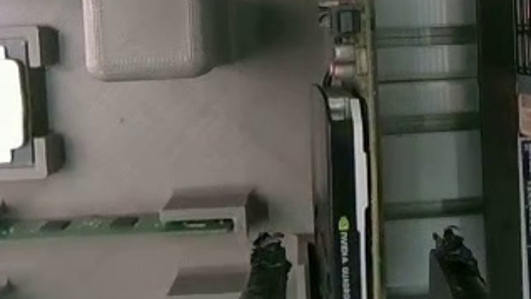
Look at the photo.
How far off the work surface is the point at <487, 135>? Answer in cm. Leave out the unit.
1.6
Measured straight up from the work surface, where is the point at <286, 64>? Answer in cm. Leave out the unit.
0.0
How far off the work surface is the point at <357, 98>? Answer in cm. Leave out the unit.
7.7
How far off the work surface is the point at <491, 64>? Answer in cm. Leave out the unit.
1.8
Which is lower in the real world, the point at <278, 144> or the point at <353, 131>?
point at <278, 144>
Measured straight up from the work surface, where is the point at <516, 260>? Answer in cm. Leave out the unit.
1.6
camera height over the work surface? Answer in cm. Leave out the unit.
29.7
